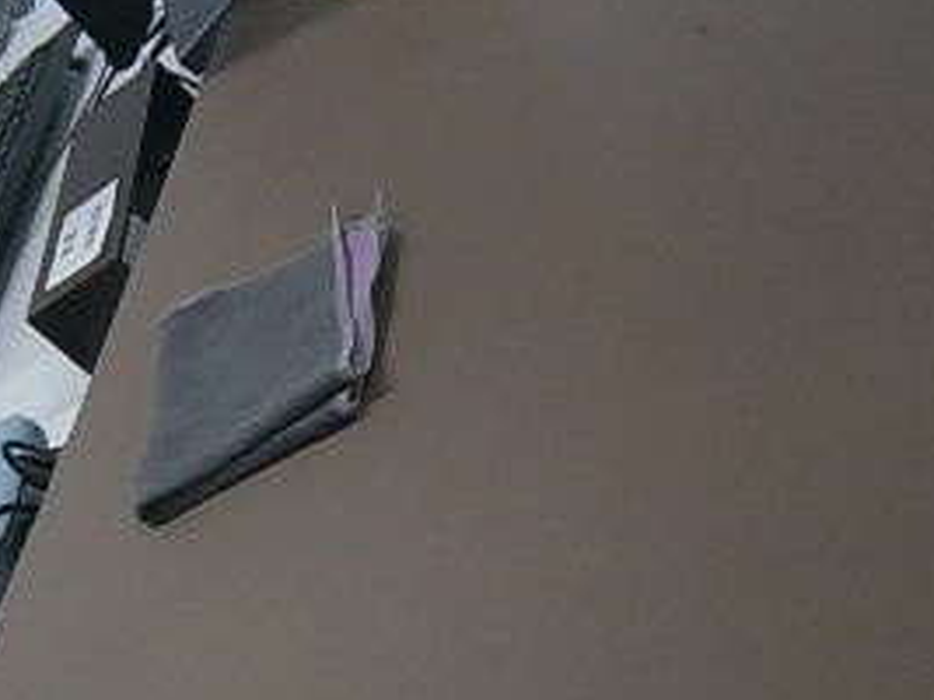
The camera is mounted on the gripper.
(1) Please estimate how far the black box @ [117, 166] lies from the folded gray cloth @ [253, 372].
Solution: around 38 centimeters
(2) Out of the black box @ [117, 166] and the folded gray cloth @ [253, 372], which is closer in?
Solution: the folded gray cloth
